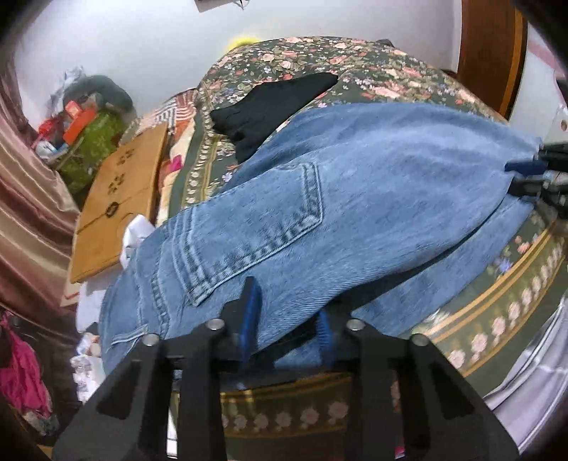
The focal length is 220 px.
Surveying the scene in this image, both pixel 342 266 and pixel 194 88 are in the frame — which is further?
pixel 194 88

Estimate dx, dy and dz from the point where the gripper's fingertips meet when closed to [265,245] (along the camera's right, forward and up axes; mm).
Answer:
(-12, 11, 24)

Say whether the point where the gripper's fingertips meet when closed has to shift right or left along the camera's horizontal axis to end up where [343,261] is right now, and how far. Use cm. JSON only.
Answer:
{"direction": "right", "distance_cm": 3.2}

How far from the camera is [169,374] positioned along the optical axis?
58mm

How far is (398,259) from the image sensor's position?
0.107m

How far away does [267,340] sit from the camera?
9.9cm

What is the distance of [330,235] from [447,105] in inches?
18.14

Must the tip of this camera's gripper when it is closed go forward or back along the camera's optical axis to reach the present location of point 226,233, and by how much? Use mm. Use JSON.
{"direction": "forward", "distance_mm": 27}

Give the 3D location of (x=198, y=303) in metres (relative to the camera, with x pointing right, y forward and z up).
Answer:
(-0.058, 0.133, -0.050)

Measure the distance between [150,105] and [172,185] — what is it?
57.22 inches

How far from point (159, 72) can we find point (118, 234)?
134.5cm

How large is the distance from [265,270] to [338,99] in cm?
27.9

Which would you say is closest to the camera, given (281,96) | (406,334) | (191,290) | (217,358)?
(217,358)

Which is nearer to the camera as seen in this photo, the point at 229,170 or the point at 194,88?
the point at 229,170

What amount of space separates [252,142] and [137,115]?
5.057 feet

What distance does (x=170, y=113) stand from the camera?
746mm

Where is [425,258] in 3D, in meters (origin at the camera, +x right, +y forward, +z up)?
(0.082, 0.107, -0.017)

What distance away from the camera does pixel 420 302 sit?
0.098 m

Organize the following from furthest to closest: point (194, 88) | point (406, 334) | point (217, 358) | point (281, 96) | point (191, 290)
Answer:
1. point (194, 88)
2. point (281, 96)
3. point (191, 290)
4. point (406, 334)
5. point (217, 358)

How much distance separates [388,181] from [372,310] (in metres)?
0.088

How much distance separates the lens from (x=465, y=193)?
0.124 meters

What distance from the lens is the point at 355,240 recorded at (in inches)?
4.86

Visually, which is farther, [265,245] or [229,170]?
[229,170]

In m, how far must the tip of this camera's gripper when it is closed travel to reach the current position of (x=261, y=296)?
0.019

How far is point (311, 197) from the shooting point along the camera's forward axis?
0.491 ft

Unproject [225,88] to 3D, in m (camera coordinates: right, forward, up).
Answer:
(-0.170, 0.518, 0.403)

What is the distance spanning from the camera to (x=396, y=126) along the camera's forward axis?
0.201 meters
